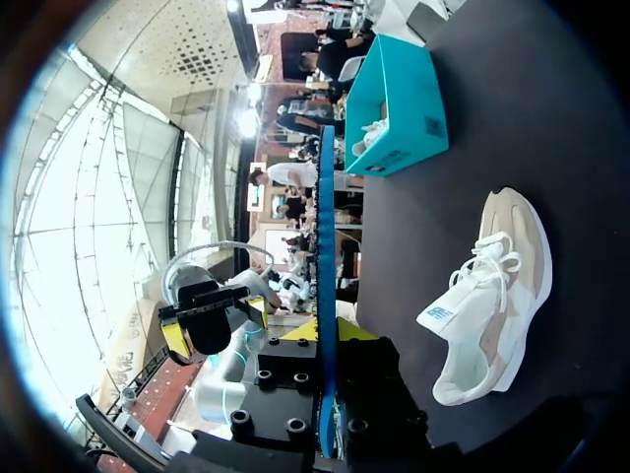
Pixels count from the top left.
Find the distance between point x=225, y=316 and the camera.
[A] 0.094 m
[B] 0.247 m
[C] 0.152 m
[B] 0.247 m
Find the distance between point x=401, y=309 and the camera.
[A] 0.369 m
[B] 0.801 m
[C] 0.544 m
[C] 0.544 m
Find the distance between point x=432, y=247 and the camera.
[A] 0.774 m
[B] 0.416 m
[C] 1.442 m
[B] 0.416 m
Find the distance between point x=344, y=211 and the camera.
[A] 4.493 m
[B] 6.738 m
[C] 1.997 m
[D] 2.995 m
[D] 2.995 m
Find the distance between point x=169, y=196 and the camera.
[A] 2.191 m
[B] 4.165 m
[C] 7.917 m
[B] 4.165 m
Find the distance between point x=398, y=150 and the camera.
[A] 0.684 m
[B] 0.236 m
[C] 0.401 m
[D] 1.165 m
[C] 0.401 m
